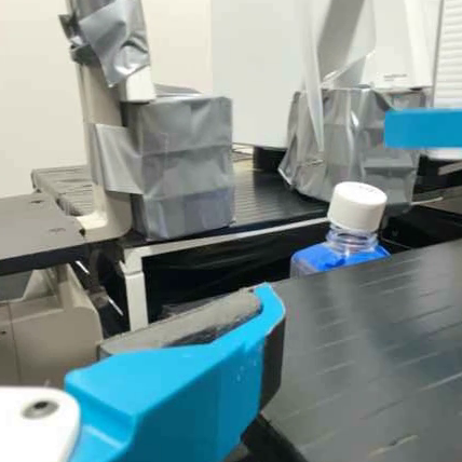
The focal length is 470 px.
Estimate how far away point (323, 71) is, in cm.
55.4
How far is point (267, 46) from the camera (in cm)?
60.3
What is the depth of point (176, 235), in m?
0.393
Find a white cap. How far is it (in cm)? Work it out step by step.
Position in the image: (357, 203)
Edge pixels: (331, 200), (382, 212)
Size in the image = sqrt((382 - 331)^2 + (212 - 200)^2) = 52 px
Real size ≈ 3.8 cm
Depth = focal length * real size / size in the image = 470 * 3.8 / 52 = 34.3 cm
